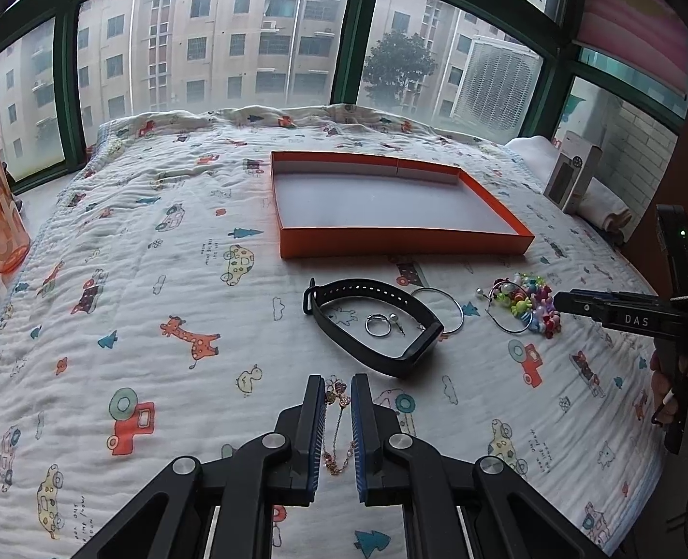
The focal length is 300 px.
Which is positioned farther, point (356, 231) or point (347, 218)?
point (347, 218)

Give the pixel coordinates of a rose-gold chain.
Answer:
(334,465)

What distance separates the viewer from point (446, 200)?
0.395 m

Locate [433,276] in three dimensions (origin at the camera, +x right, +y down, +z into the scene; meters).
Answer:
(0.083, -0.003, 0.265)

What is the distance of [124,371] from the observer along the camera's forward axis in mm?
149

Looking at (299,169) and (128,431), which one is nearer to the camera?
(128,431)

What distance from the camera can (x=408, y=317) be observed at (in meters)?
0.223

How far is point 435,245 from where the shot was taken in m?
0.283

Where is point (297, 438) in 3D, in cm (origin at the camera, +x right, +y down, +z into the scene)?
(-1.3, 4.3, 7.3)

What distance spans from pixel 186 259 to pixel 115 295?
0.071 m

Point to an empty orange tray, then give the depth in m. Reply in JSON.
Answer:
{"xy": [402, 245], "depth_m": 0.273}

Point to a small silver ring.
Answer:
[378, 326]

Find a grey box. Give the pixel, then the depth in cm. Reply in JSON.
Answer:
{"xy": [572, 177], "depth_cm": 47.1}

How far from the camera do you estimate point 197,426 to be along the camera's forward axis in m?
0.137

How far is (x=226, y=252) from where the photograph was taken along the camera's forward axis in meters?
0.248

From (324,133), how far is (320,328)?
1.483ft

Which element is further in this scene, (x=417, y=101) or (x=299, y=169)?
(x=417, y=101)

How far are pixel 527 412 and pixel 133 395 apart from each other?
26.7cm

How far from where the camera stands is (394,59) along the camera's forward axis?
536mm

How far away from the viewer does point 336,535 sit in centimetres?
10.5

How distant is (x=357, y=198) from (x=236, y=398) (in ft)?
0.881
